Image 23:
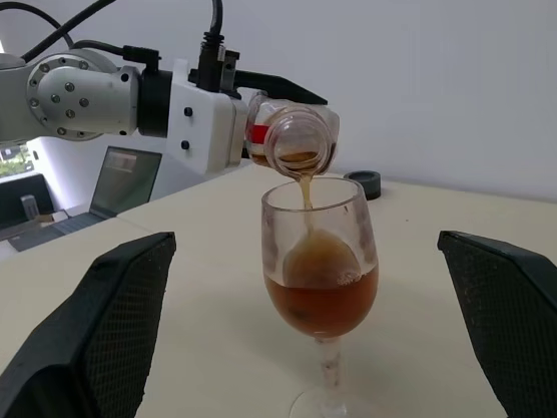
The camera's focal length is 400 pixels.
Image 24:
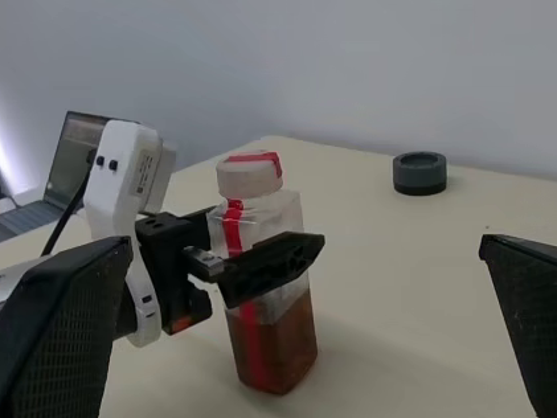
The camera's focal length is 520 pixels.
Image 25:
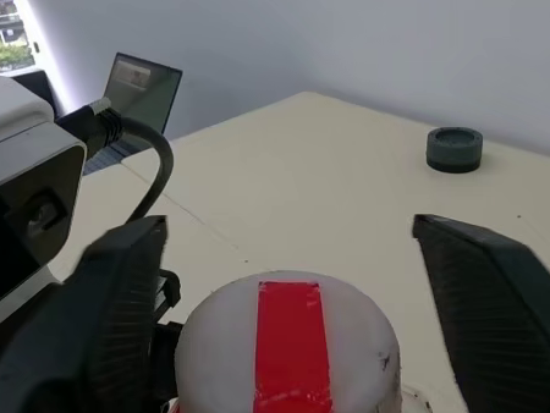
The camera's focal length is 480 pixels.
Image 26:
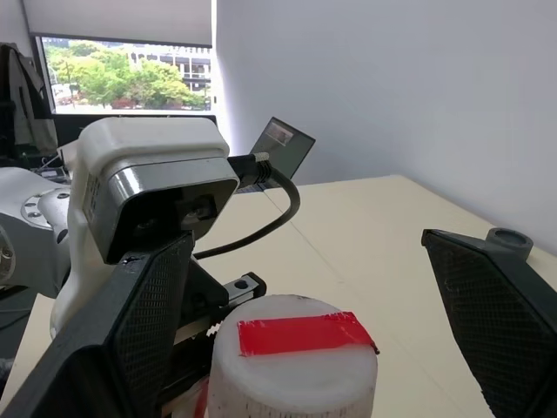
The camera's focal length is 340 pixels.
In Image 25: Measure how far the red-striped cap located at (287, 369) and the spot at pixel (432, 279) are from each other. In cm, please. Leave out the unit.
3.6
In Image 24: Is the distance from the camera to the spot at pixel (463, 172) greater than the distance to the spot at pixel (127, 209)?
Yes
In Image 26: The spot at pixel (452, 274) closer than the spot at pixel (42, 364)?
No
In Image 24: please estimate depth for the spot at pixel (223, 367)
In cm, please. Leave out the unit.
38.8
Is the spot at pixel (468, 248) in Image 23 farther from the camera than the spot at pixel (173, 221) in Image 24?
No
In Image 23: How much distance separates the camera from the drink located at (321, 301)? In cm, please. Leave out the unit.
22.9
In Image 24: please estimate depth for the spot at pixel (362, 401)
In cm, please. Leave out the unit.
34.4
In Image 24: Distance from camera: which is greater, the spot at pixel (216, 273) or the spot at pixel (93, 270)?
spot at pixel (216, 273)
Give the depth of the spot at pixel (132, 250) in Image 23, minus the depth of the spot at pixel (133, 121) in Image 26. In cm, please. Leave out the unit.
-3.0
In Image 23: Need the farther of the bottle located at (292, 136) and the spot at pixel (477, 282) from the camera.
bottle located at (292, 136)
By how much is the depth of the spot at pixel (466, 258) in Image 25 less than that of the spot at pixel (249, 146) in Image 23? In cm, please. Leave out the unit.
16.4
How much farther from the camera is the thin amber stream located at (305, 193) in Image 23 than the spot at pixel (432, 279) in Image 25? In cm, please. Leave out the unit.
14.9
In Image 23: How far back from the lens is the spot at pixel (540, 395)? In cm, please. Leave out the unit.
6.7
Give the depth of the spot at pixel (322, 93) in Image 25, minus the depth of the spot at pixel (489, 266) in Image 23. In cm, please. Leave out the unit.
79.3
